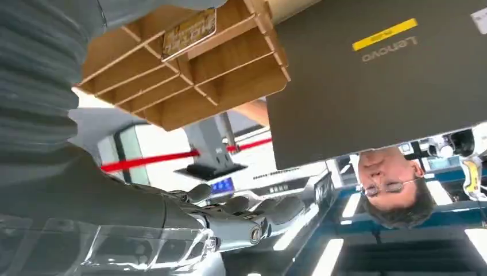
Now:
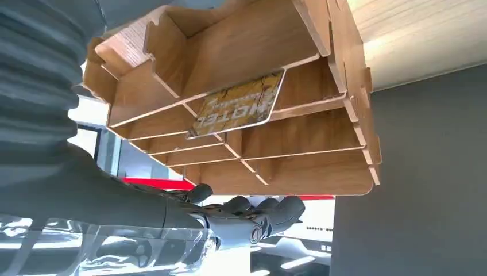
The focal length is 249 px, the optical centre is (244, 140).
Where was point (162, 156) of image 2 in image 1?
[126, 103]
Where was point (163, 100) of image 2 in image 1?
[127, 46]
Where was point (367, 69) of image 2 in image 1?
[266, 1]
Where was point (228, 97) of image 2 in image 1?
[182, 28]
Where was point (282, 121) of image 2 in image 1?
[217, 48]
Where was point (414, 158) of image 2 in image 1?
[310, 64]
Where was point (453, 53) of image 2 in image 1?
out of view
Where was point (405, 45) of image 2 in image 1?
out of view
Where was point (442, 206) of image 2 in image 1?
[330, 88]
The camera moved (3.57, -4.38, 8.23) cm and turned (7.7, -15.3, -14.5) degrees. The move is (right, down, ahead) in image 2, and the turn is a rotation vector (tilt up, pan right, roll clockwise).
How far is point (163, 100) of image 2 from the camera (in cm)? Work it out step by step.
Same point in image 1: (127, 46)
Lens distortion: small
Without the rotation = (127, 46) rotated by (-7.7, 15.3, 14.5) degrees = (223, 72)
Parallax in x = 223 − 163 = 60 px
Pixels from centre = 223 − 244 = -21 px
Depth = (focal length × move right − pixels from centre × move ahead) ÷ parallax = (249 × 3.57 − (-21) × 8.23) ÷ 60 = (888.93 − (-172.83)) ÷ 60 = 1061.76 ÷ 60 = 17.7 cm
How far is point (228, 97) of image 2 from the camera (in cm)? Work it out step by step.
Same point in image 1: (182, 28)
Lens distortion: small
Without the rotation = (182, 28) rotated by (-7.7, 15.3, 14.5) degrees = (274, 64)
Parallax in x = 274 − 228 = 46 px
Pixels from centre = 274 − 244 = 30 px
Depth = (focal length × move right − pixels from centre × move ahead) ÷ parallax = (249 × 3.57 − 30 × 8.23) ÷ 46 = (888.93 − 246.9) ÷ 46 = 642.03 ÷ 46 = 14.0 cm
